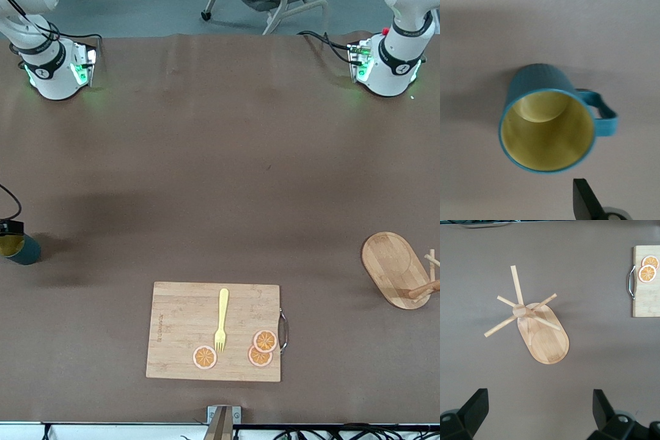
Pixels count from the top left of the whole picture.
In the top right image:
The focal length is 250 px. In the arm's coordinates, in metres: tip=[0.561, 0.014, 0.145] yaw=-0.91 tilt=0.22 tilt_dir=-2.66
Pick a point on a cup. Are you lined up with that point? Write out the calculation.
Cup: at (551, 120)
Where the gripper would land: (505, 144)
Gap right in the picture ~ 0.048 m
Gap up in the picture ~ -0.020 m (measured in the arm's xy plane; from this camera angle, the point appears above the landing spot)
Picture right, in the arm's axes = (cos(yaw), sin(yaw)) = (cos(-0.91), sin(-0.91)) = (0.614, -0.790)
Picture up, in the arm's axes = (-sin(yaw), cos(yaw)) = (0.790, 0.614)
Move = gap right * picture right + gap up * picture up = 0.048 * (0.614, -0.790) + (-0.020) * (0.790, 0.614) = (0.014, -0.050) m
New position = tip + move = (0.561, 0.014) + (0.014, -0.050) = (0.575, -0.036) m
Distance to move = sqrt(0.014**2 + (-0.050)**2) = 0.052 m
Lined up (within 0.02 m)? 0.052 >= 0.02, so no
